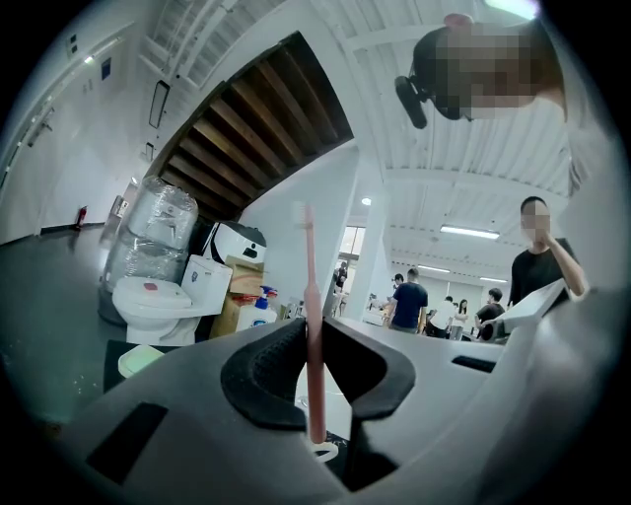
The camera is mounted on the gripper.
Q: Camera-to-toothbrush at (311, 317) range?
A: Relative to the camera, the toothbrush at (311, 317) sits at a depth of 0.3 feet.
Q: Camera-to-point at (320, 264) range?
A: From the lens, the point at (320, 264) is about 4.4 feet away.
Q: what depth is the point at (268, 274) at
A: From where the picture was taken, the point at (268, 274) is about 5.0 feet away.
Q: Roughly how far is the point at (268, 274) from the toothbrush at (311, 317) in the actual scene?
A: The point at (268, 274) and the toothbrush at (311, 317) sit about 5.0 feet from each other.
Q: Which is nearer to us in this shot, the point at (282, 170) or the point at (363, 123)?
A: Of the two, the point at (282, 170) and the point at (363, 123), the one nearest the camera is the point at (363, 123).
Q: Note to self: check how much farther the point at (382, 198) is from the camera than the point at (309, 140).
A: The distance from the camera to the point at (382, 198) minus the distance to the point at (309, 140) comes out to 2.3 feet.
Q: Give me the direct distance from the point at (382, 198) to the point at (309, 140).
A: The direct distance between the point at (382, 198) and the point at (309, 140) works out to 4.7 feet.
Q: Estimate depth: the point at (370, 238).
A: Seen from the camera, the point at (370, 238) lies at a depth of 6.9 feet.
